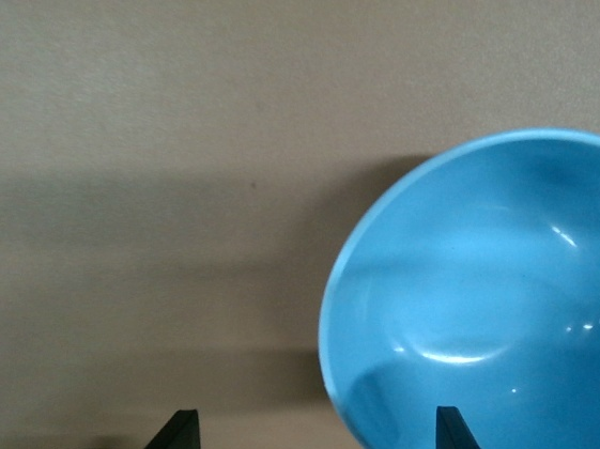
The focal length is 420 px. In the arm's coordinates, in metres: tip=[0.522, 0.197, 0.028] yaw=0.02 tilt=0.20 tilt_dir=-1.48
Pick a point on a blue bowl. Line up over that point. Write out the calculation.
Blue bowl: at (507, 289)
Spot straight below the gripper: (323, 367)
Error right in the picture: about 0.084 m
Error up in the picture: about 0.040 m
Picture right, in the arm's axes = (cos(yaw), sin(yaw)) = (cos(0.02), sin(0.02)) = (1.000, 0.020)
Picture up, in the arm's axes = (-sin(yaw), cos(yaw)) = (-0.020, 1.000)
Move = error right * picture right + error up * picture up = 0.084 * (1.000, 0.020) + 0.040 * (-0.020, 1.000) = (0.083, 0.042) m
Target = tip + move = (0.522, 0.197) + (0.083, 0.042) = (0.605, 0.239) m
Length of the move = sqrt(0.083^2 + 0.042^2) = 0.093 m
Lined up already (within 0.02 m)? 0.093 >= 0.02, so no
